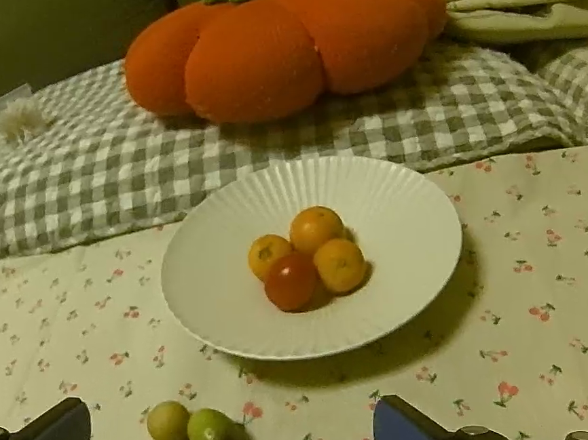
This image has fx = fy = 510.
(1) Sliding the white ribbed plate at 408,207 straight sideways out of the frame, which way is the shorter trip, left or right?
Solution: right
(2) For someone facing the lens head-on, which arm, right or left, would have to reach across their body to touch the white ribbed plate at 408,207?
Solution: right
